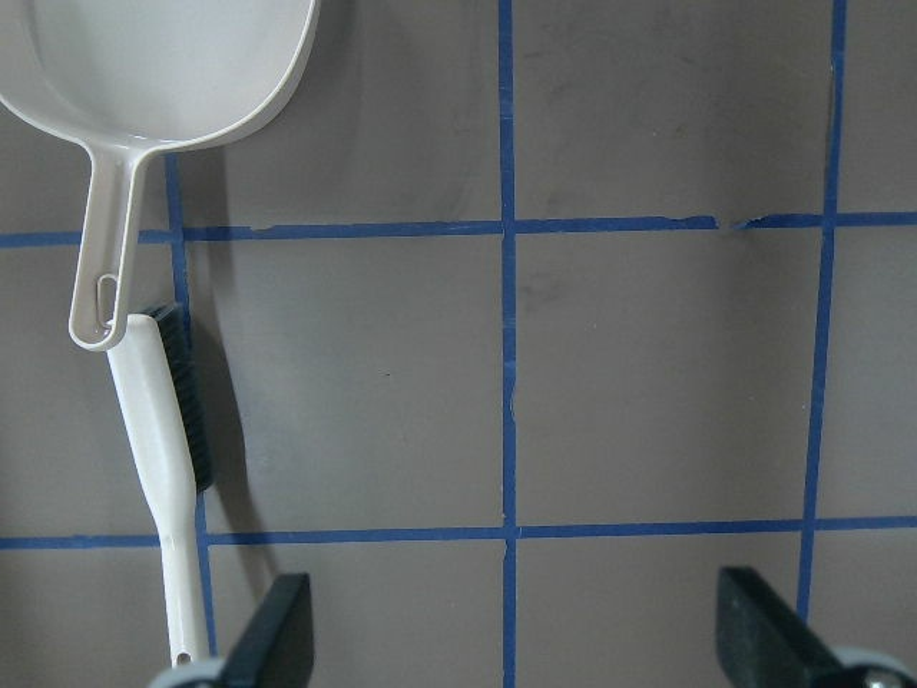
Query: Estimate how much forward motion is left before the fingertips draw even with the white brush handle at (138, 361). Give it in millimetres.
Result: 290 millimetres
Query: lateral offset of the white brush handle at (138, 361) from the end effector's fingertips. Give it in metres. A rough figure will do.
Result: 0.23 metres to the left
